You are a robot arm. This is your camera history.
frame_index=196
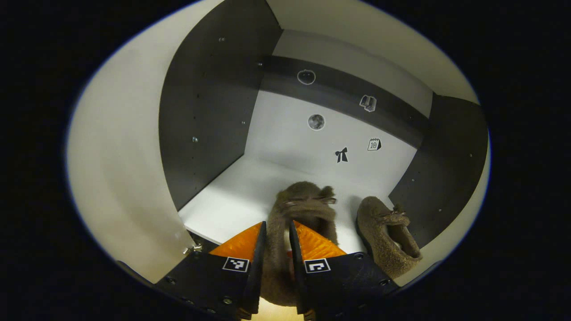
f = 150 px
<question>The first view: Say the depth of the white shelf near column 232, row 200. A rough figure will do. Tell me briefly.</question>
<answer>Roughly 10 inches.</answer>
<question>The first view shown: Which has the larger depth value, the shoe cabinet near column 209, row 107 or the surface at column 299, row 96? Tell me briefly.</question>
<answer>The surface at column 299, row 96 is further.</answer>
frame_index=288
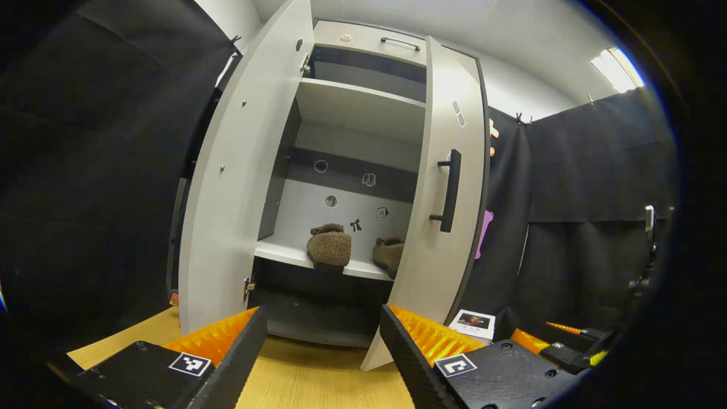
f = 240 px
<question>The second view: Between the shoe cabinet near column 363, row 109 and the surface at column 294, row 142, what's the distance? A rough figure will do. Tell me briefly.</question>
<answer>Estimated: 10 inches.</answer>
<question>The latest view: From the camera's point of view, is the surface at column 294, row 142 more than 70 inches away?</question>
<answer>No</answer>
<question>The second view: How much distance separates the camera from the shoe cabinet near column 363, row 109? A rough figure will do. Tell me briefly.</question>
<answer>Around 24 inches.</answer>
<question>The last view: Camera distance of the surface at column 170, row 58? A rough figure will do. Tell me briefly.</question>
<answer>It's about 21 inches away.</answer>
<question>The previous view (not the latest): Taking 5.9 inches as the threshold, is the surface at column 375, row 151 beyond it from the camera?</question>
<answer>Yes</answer>
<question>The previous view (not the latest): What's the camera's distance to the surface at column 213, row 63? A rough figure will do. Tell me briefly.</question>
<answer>5 inches, roughly.</answer>
